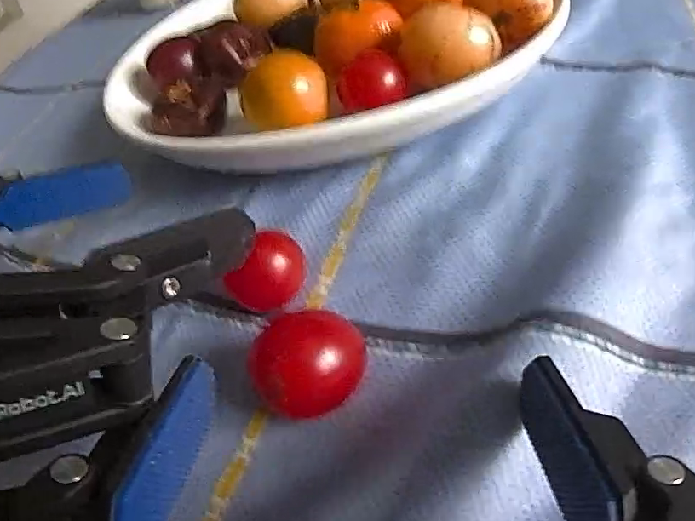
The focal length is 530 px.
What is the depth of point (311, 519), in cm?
12.3
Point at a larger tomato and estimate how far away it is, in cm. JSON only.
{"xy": [307, 375], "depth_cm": 13.0}
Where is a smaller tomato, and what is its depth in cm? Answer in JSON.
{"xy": [267, 271], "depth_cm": 16.0}
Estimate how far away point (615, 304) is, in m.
0.144
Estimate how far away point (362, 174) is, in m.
0.215
